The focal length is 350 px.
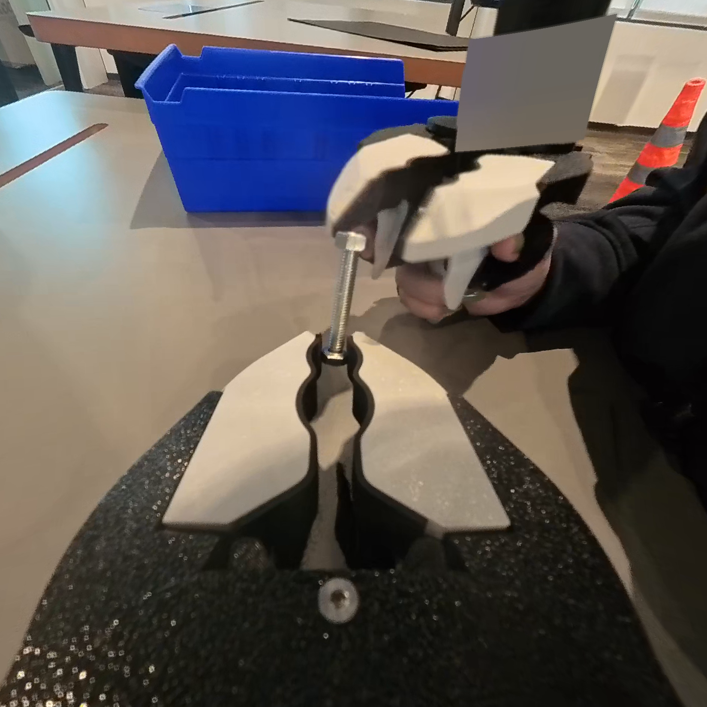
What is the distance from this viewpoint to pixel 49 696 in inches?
1.54

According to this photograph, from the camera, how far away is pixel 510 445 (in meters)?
0.08

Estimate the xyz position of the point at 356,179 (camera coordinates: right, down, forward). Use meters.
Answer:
(0.000, -0.060, 0.121)

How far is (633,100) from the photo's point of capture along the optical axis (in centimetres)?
338.1

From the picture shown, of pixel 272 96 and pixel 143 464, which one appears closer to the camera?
pixel 143 464

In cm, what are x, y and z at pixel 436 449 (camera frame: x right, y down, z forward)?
(1.8, 2.2, 8.0)

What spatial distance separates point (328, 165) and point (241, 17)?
2.458ft

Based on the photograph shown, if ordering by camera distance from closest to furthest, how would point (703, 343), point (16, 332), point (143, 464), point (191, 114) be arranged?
1. point (143, 464)
2. point (703, 343)
3. point (16, 332)
4. point (191, 114)

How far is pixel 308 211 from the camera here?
1.206 feet

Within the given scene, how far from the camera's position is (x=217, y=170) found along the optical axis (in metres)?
0.31

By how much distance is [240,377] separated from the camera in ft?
0.32

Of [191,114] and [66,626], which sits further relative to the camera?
[191,114]

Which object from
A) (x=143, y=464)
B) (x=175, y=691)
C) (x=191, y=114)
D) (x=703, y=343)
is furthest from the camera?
(x=191, y=114)

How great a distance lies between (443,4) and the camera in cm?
298.6

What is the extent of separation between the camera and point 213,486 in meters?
0.07

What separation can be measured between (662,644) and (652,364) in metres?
0.15

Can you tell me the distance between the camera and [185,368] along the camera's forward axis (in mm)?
208

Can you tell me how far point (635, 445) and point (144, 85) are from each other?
424mm

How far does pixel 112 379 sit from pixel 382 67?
18.89 inches

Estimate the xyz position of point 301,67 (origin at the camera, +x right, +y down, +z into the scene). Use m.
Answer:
(-0.066, -0.348, 0.425)

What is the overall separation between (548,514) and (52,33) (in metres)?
0.89

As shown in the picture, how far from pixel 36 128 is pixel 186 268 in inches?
16.59

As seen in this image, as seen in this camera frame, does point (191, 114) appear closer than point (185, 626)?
No
